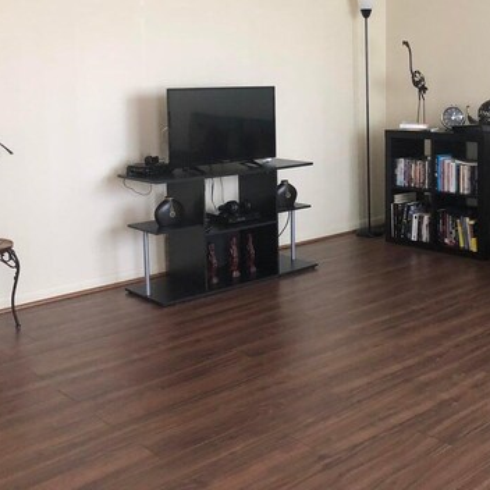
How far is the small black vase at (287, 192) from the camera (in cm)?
487.5
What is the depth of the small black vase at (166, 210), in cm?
430.9
